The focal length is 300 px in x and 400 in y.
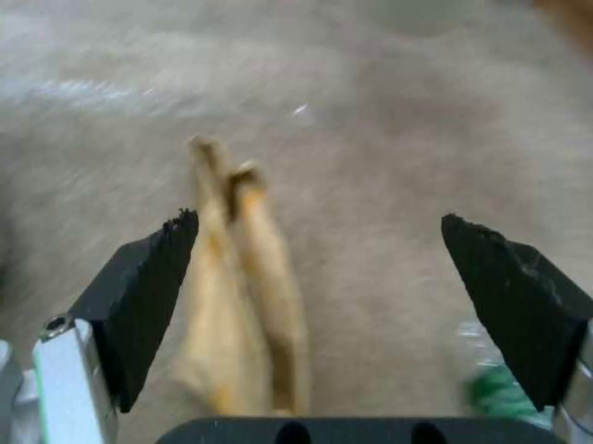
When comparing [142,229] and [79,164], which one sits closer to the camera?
[142,229]

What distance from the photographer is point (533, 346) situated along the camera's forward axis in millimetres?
82

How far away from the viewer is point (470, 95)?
0.537 meters

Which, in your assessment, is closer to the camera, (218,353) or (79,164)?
(218,353)

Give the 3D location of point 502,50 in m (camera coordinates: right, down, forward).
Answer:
(0.451, -0.283, 0.655)

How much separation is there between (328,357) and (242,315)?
0.090m

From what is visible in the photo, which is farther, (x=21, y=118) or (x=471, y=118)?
(x=471, y=118)

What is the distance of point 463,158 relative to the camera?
0.439 meters

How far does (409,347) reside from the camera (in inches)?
10.98

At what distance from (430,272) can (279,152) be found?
21.5cm

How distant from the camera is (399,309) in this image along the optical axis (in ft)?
0.978

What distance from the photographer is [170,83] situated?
17.99 inches

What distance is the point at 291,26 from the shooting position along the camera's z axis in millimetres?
603

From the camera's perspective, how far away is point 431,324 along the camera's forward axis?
0.961 feet

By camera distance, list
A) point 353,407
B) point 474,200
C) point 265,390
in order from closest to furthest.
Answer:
point 265,390, point 353,407, point 474,200

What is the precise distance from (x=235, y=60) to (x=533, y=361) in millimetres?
519

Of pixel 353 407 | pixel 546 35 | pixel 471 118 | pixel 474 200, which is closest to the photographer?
pixel 353 407

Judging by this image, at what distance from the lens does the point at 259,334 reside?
223mm

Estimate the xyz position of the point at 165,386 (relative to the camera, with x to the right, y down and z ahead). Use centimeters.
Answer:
(-10.4, 9.8, 23.9)

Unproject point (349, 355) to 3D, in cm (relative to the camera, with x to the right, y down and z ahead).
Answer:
(4.7, 8.9, 26.9)

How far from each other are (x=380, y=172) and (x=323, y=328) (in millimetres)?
195

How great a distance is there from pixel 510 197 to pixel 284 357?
1.199ft

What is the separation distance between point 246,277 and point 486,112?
18.99 inches
